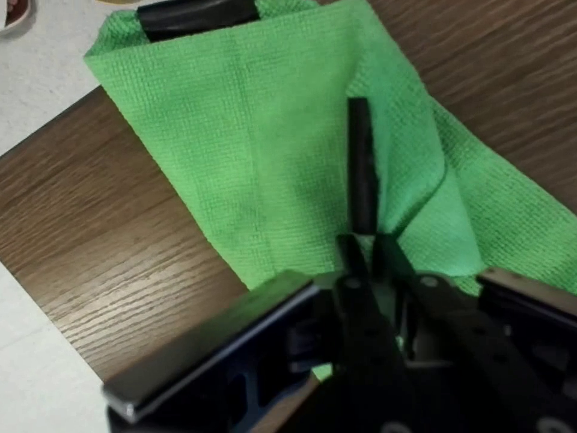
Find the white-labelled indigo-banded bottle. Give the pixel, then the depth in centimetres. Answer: not found
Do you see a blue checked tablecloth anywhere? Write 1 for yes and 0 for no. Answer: 0
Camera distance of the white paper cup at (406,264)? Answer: white paper cup not found
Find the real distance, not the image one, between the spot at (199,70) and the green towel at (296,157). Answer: 5.4 centimeters
